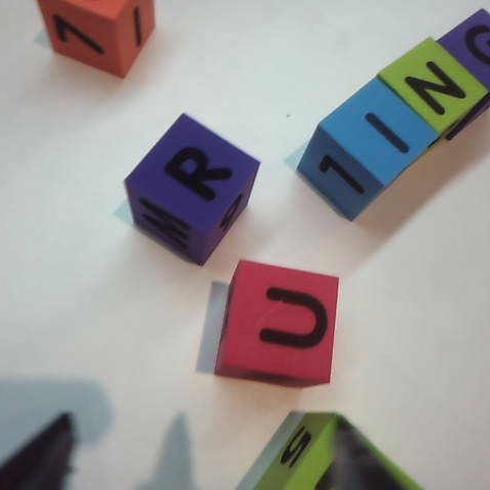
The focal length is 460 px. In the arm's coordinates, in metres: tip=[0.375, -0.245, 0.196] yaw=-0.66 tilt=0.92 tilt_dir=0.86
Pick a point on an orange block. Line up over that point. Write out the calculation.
Orange block: at (98, 30)
Where the gripper would land: (203, 442)
Gap right in the image ≈ -0.074 m
Gap up in the image ≈ 0.221 m
Image right, in the arm's axes = (cos(yaw), sin(yaw)) = (cos(-0.66), sin(-0.66)) = (0.790, -0.613)
Image up, in the arm's axes = (-sin(yaw), cos(yaw)) = (0.613, 0.790)
Move = gap right · image right + gap up · image up = -0.074 · (0.790, -0.613) + 0.221 · (0.613, 0.790) = (0.077, 0.220) m
Target = tip + move = (0.375, -0.245) + (0.077, 0.220) = (0.452, -0.025) m
Distance to move = √(0.077² + 0.220²) = 0.233 m
Lined up before moving (within 0.02 m)? 0.233 ≥ 0.02, so no
